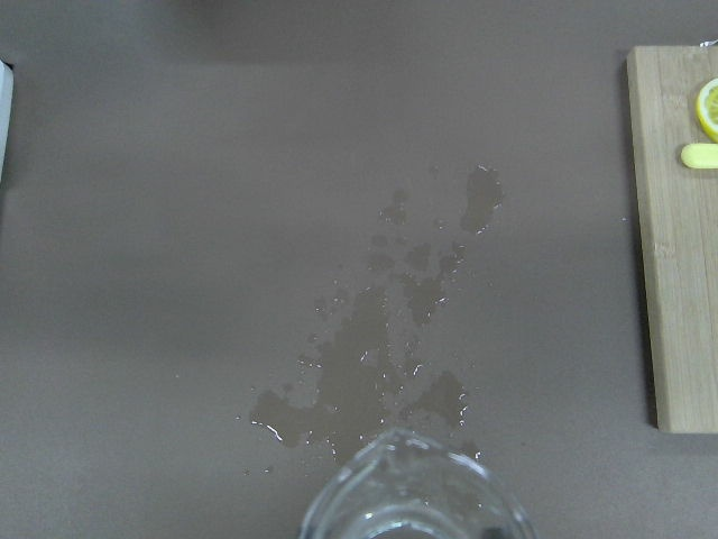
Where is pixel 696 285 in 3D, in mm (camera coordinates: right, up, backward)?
(271, -14, -417)

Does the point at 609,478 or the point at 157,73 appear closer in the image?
the point at 609,478

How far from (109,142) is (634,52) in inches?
18.89

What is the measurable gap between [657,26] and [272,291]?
1.411 feet

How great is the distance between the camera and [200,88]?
0.486 meters

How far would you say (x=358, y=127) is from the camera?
473 millimetres

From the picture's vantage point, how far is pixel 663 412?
1.332 ft

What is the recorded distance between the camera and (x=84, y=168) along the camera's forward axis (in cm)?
47.4

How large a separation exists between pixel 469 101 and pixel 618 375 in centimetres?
26.9

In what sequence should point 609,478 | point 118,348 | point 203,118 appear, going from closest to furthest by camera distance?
point 609,478 < point 118,348 < point 203,118

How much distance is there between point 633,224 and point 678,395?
0.145 m

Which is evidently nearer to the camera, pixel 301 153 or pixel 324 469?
pixel 324 469

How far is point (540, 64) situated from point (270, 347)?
35.3cm

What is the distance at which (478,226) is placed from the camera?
452 millimetres

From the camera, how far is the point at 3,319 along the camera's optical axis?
45.1 centimetres

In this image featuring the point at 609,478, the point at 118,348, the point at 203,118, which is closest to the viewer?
the point at 609,478

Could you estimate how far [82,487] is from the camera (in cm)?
42.3

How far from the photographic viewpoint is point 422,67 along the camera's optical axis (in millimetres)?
481

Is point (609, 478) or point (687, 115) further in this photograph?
point (687, 115)

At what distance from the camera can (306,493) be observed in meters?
0.416

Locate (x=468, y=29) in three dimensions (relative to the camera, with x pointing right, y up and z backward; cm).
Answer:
(10.1, 22.3, -48.7)

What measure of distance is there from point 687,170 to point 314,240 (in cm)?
32.1

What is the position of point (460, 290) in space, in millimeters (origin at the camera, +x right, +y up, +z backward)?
(85, -19, -442)
